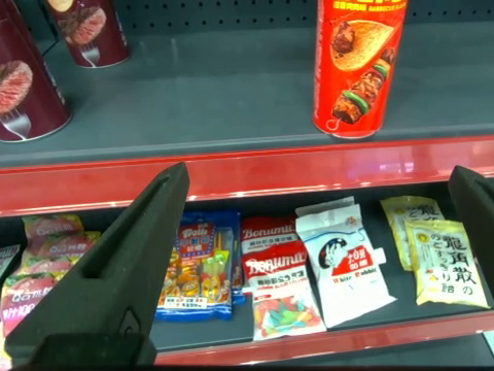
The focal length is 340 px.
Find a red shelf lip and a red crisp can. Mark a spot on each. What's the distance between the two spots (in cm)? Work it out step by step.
Red shelf lip: at (66, 187), depth ≈ 28.3 cm
Red crisp can: at (15, 102), depth ≈ 28.4 cm
Gap in the image plane ≈ 8.4 cm
Depth gap = 28.4 - 28.3 = 0.1 cm
Total distance = √(gap in the image plane² + depth gap²) = √(8.4² + 0.1²) = 8.4 cm
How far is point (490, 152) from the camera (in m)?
0.305
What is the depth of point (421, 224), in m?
0.725
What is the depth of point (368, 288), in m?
0.629
